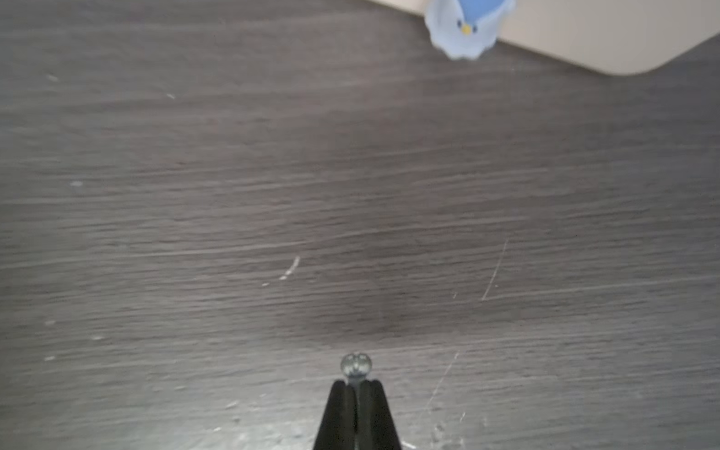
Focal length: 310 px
I want to know how far the spot at <451, 240> is from the camera. Tell me briefly.
Depth: 13.6 cm.
What's the depth of the spot at <180, 289> in this frame? Answer in a sentence.
The depth is 13.4 cm.
Is the spot at <55, 322> less than 10 cm from the camera?
no
Is the spot at <22, 352> at less than 30 cm from the camera?
yes
Next, the distance between the spot at <180, 289> and the spot at <543, 24>. Answer in a sentence.
It's about 18.4 cm.
Work out how far the spot at <543, 24> is from the camera's viewpoint. Tell me briefly.
Roughly 12.3 cm.
